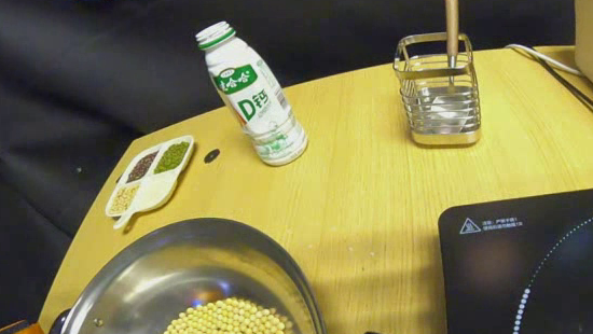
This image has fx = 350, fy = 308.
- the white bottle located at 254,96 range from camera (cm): 36.3
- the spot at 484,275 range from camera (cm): 17.3
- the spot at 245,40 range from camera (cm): 63.0
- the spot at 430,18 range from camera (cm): 56.5
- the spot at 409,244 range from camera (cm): 26.9
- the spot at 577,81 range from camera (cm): 33.7
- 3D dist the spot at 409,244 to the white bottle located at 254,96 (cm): 23.0
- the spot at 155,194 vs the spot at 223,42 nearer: spot at 223,42
